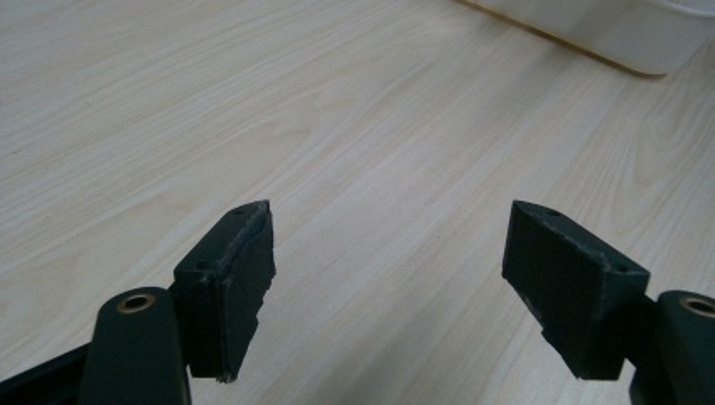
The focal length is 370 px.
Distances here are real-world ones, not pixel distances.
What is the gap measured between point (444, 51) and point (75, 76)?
26.4 centimetres

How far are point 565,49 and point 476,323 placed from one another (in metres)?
0.244

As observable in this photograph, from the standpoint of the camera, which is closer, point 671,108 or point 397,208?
point 397,208

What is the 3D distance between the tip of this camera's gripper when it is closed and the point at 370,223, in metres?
0.071

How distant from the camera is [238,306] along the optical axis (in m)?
0.076

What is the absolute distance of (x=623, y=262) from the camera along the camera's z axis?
2.74 inches

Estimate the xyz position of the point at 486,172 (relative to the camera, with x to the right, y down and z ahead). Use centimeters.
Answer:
(7.3, -1.7, 20.7)

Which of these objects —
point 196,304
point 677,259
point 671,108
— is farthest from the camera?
point 671,108

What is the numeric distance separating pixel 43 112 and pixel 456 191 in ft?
0.844

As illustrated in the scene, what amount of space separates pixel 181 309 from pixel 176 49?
26.4cm

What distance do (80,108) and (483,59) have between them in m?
0.278

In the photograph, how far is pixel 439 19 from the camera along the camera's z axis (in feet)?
1.015

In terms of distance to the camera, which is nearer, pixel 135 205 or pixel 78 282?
pixel 78 282

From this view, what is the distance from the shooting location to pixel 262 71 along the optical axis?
259 mm

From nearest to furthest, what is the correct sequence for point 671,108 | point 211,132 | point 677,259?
point 677,259 → point 211,132 → point 671,108

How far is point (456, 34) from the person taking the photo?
0.295 meters

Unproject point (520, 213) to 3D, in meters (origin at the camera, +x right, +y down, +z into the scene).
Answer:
(0.042, 0.003, 0.093)

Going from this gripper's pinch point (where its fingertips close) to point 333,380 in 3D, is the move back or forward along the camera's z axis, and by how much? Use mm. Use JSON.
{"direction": "forward", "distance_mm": 27}

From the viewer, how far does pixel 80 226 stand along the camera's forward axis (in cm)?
17.9

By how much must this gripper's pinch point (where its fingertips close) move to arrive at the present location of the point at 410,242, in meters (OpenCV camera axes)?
(0.016, 0.012, 0.065)

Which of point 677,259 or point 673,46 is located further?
point 673,46

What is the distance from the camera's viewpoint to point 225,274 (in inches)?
2.79

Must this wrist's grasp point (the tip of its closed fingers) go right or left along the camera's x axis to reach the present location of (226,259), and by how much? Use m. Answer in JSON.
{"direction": "left", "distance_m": 0.036}

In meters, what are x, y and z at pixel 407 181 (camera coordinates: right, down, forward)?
(0.027, -0.012, 0.202)

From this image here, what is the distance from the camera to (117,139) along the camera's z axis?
0.215m

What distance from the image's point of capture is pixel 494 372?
0.144 meters
